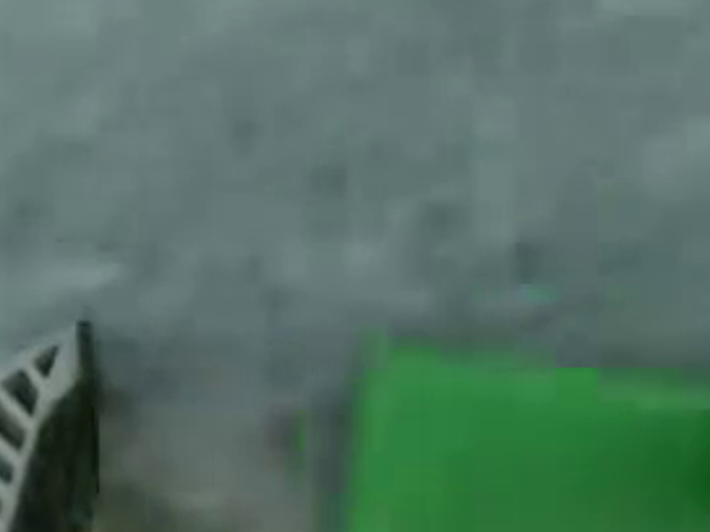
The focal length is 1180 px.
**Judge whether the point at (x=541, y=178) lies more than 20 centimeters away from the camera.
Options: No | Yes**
No

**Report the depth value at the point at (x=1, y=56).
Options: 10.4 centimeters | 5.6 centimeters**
10.4 centimeters

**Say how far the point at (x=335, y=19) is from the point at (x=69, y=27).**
2.4 centimeters.

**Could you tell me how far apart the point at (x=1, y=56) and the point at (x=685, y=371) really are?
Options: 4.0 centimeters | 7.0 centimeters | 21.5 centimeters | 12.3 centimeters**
7.0 centimeters

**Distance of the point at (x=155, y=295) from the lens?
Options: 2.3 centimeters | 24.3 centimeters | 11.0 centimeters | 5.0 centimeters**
11.0 centimeters

